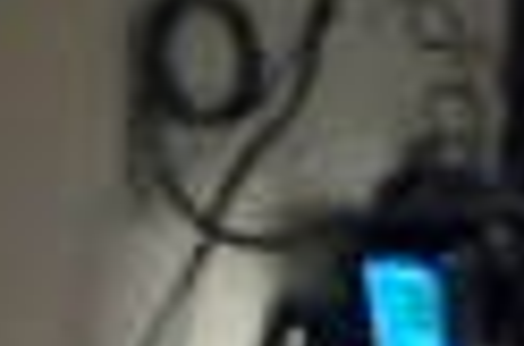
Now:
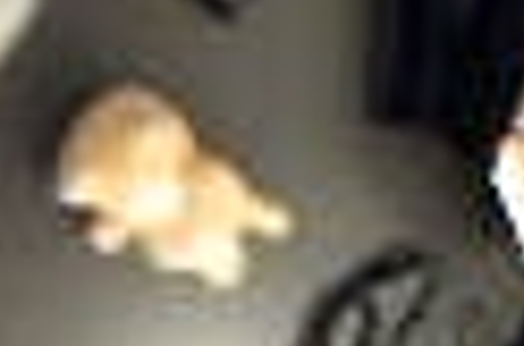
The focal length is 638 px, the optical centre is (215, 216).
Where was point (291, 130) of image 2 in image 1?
out of view
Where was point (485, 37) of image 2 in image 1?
out of view
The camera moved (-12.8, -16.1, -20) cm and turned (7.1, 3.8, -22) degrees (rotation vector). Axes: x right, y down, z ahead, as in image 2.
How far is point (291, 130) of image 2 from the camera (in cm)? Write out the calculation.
Match in image 1: out of view, so can't triangulate
Estimated depth ≈ 51.6 cm
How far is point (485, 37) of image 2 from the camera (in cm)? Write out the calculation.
Match in image 1: out of view, so can't triangulate
Estimated depth ≈ 58.2 cm
